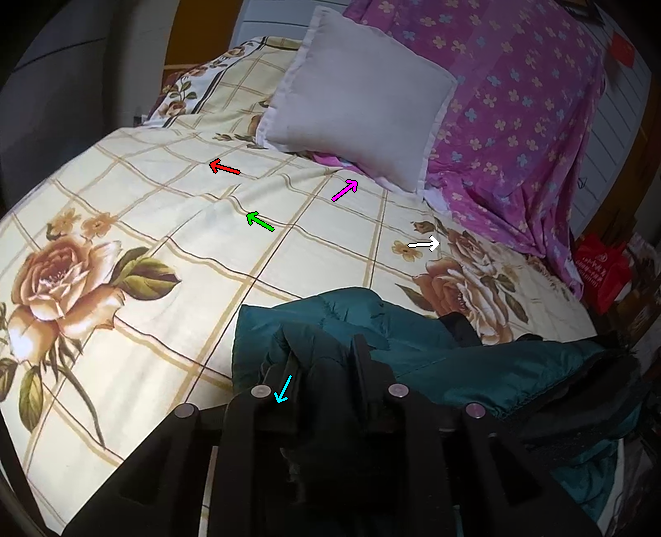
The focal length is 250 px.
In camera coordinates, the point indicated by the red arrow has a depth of 35.1 cm.
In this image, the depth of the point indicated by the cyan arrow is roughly 7.8 cm.
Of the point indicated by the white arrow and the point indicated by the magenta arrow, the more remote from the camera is the point indicated by the magenta arrow.
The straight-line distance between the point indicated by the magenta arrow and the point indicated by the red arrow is 25.7 cm.
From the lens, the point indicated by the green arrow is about 28.8 cm away.
